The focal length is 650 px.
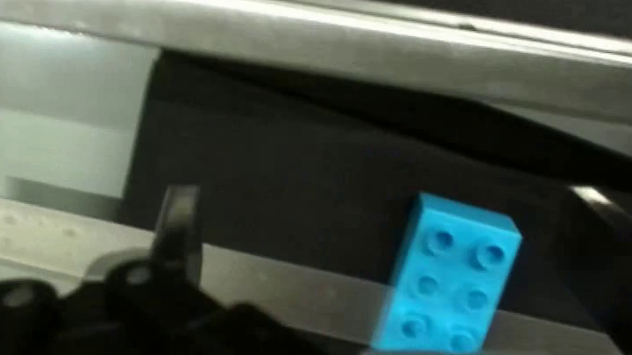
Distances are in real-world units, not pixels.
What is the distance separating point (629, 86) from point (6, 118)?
0.814 ft

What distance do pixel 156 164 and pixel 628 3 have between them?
93.2 cm

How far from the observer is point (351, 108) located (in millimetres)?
262

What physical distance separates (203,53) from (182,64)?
0.03 m

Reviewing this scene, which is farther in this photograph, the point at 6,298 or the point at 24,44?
the point at 24,44

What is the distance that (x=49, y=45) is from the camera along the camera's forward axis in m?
0.27

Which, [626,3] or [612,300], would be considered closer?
[612,300]

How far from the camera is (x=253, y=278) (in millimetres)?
280

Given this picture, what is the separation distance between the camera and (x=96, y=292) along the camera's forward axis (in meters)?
0.11

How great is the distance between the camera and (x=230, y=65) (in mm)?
261

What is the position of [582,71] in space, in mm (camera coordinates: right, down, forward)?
(89, -36, 225)

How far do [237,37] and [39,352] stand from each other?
0.504 ft

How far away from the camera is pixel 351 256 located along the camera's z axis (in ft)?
0.91

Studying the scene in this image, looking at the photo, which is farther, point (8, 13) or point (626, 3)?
point (626, 3)

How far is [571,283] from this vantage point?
159mm

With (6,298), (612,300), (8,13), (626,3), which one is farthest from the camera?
(626,3)

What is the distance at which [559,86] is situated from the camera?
0.23 metres

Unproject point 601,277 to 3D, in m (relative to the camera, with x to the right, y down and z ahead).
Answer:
(0.061, 0.022, 0.145)

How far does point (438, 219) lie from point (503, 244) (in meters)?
0.03

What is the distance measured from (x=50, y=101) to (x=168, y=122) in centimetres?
5.6

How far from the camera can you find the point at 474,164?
0.27 m

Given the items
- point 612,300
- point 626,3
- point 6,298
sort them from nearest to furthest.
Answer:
point 6,298, point 612,300, point 626,3

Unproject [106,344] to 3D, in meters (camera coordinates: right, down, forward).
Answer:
(-0.036, 0.029, 0.109)
